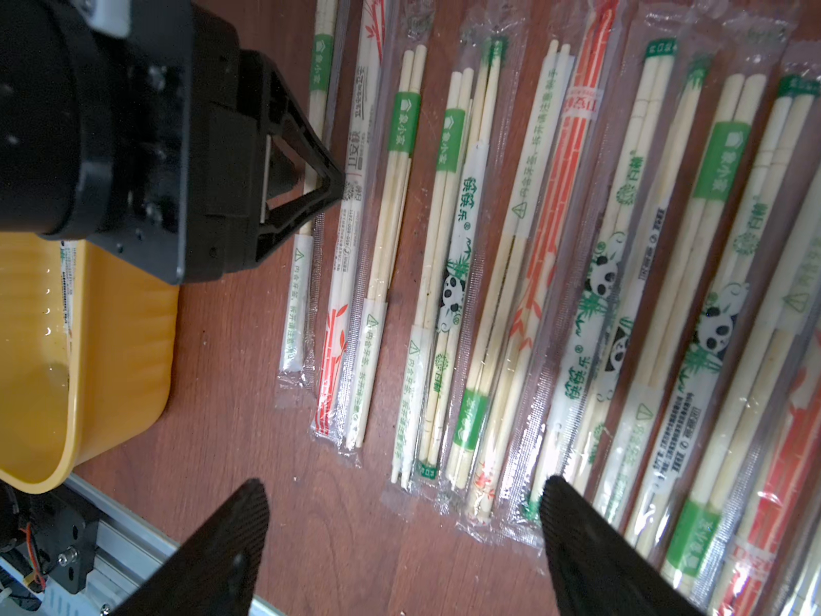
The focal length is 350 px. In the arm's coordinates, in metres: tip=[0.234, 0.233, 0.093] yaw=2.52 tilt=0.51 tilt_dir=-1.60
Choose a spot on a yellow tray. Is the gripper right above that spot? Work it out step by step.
Yellow tray: pixel (31, 409)
Where the gripper would land: (459, 409)
Error right in the image ~ -0.307 m
Error up in the image ~ -0.029 m
Image right, in the arm's axes = (cos(yaw), sin(yaw)) = (cos(2.52), sin(2.52)) = (-0.813, 0.582)
Image up, in the arm's axes = (-sin(yaw), cos(yaw)) = (-0.582, -0.813)
Move = error right * image right + error up * image up = -0.307 * (-0.813, 0.582) + (-0.029) * (-0.582, -0.813) = (0.266, -0.155) m
New position = tip + move = (0.234, 0.233) + (0.266, -0.155) = (0.500, 0.078) m
Distance to move = sqrt(0.266**2 + (-0.155)**2) = 0.308 m
Lined up (within 0.02 m)? 0.308 >= 0.02, so no
